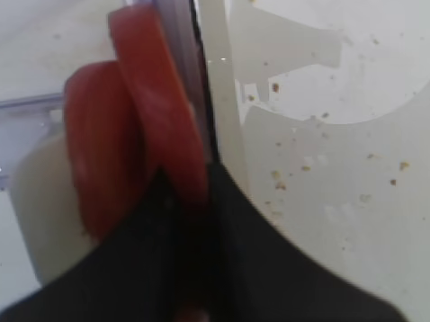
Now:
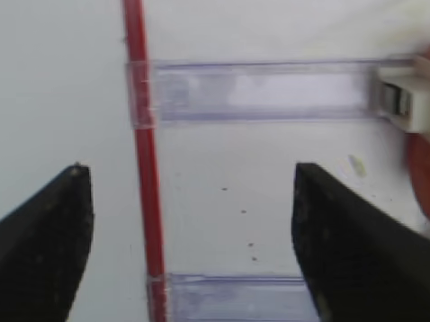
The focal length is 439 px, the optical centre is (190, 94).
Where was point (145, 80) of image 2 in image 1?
out of view
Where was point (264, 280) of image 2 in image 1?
out of view
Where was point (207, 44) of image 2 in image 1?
out of view
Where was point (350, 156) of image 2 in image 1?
hidden
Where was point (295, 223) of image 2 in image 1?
on the gripper
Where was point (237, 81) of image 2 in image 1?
out of view
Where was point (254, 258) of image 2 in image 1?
out of view
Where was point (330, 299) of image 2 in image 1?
on the gripper
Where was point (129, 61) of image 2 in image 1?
out of view
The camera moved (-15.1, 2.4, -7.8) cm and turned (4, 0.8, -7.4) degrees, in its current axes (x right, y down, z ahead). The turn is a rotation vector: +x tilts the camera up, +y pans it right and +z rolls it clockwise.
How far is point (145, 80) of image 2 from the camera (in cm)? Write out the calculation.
Match in image 1: out of view, so can't triangulate
Depth by eye ≈ 24.7 cm
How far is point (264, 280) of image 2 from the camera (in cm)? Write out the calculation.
Match in image 1: out of view, so can't triangulate
Depth by eye ≈ 28.0 cm
